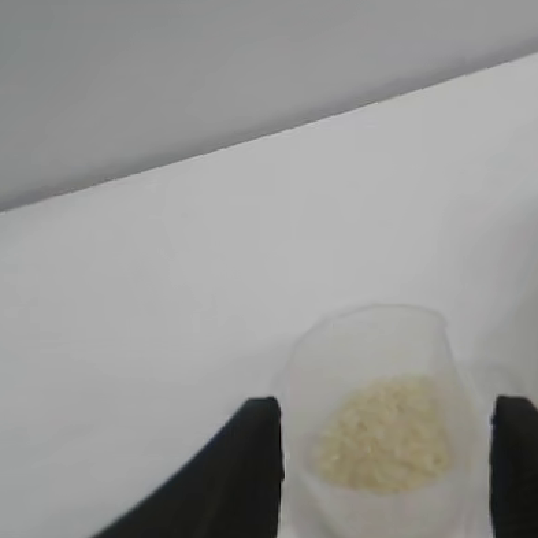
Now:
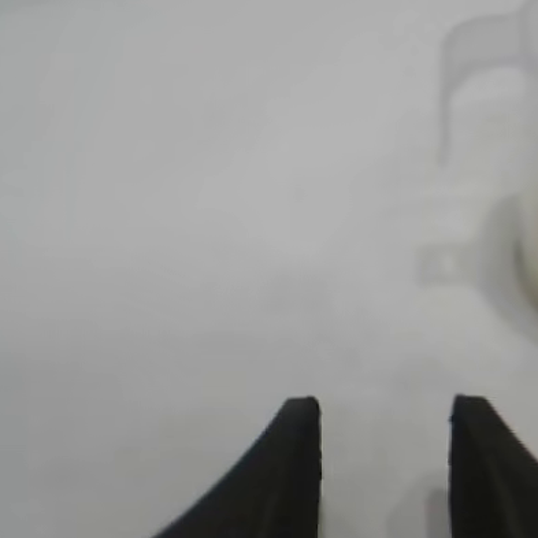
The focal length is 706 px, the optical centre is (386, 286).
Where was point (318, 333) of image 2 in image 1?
out of view
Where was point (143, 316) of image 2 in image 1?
out of view
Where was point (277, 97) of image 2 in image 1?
[129, 358]
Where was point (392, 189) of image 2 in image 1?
hidden
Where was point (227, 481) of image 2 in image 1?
on the gripper
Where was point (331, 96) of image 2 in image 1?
[175, 349]
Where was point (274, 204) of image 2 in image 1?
[143, 471]
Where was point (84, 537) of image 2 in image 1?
out of view
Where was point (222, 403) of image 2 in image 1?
out of view
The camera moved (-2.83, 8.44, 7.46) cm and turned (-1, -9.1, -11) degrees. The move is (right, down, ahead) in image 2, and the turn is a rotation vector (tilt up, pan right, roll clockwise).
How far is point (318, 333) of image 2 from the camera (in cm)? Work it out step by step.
In image 1: out of view, so can't triangulate
Estimated depth ≈ 20.3 cm
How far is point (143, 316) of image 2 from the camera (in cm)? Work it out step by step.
In image 1: out of view, so can't triangulate
Estimated depth ≈ 21.2 cm
